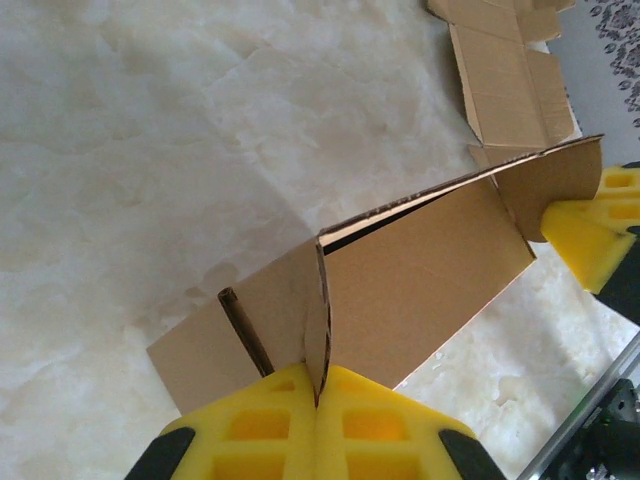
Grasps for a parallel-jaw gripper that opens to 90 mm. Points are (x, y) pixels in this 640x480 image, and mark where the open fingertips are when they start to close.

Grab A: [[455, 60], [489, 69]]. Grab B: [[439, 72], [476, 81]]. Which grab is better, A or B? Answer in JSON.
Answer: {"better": "B", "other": "finger_hits_object"}

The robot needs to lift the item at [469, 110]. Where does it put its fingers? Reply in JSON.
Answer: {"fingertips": [[445, 75], [471, 81]]}

